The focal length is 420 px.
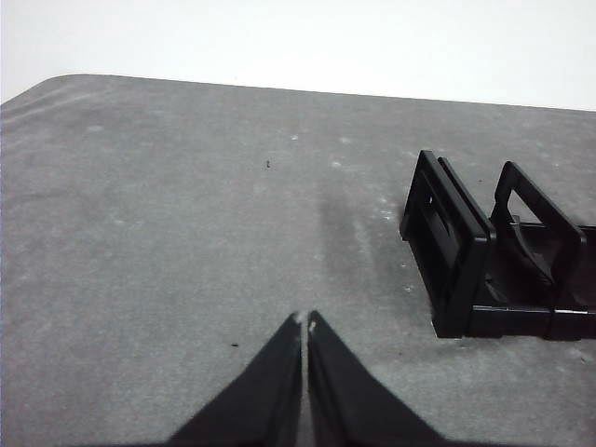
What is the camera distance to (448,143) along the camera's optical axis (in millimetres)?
552

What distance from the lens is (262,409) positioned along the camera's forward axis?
76mm

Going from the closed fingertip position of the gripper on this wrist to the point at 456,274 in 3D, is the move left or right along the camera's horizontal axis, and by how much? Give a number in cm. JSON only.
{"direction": "right", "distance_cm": 8.9}

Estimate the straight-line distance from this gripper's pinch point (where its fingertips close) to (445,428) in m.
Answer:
0.14

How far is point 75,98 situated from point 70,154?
0.19 m

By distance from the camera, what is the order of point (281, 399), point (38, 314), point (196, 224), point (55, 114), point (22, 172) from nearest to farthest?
point (281, 399) → point (38, 314) → point (196, 224) → point (22, 172) → point (55, 114)

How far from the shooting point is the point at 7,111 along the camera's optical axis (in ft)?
1.76

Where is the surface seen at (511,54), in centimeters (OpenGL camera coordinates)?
(32.5, 26.7, -66.8)

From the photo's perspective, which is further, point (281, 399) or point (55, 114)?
point (55, 114)

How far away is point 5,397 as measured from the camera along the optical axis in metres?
0.22

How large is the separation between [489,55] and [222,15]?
0.42 m

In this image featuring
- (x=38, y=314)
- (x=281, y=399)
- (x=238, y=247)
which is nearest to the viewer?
(x=281, y=399)

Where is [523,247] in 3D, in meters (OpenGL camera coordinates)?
(0.163, -0.017, -0.316)

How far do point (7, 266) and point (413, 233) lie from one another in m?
0.30

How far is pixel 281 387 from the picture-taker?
0.272 feet

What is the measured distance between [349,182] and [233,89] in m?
0.33

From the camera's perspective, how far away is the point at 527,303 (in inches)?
11.84

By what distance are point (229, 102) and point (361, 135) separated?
206 mm

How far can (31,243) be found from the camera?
0.32 meters

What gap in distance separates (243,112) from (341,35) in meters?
0.20

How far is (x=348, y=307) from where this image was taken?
0.29m

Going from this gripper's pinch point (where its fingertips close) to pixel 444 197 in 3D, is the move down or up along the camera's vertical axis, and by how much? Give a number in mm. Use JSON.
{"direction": "up", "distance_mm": 47}

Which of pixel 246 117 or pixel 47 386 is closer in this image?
pixel 47 386

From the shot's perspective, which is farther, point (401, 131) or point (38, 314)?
point (401, 131)

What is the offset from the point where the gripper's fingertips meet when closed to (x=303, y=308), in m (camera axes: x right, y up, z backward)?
(-0.002, -0.028, -0.163)

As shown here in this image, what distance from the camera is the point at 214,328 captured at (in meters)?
0.27

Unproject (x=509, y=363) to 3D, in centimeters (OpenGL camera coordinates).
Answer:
(12.5, -8.5, -26.0)
